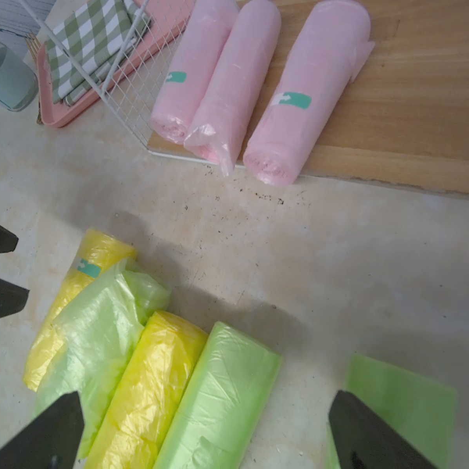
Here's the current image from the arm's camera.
1. Sideways move to line up with the smooth light-brown wooden board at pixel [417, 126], please.
14.9 cm right
2. Sideways move to line up with the yellow roll at pixel [133, 428], please.
5.0 cm left
3. Sideways move to line up with the pale pink cylindrical roll at pixel [332, 47], please.
8.6 cm right
4. From the tips of the fingers, how far forward along the approach axis is the yellow roll at pixel [133, 428]?
4.3 cm
5. Is the gripper going to be short of the smooth light-brown wooden board even after moving 20 cm in the direction it points? Reply YES or NO.
NO
6. Along the approach axis only, how far from the fingertips to the pale pink cylindrical roll at pixel [332, 47]?
16.6 cm
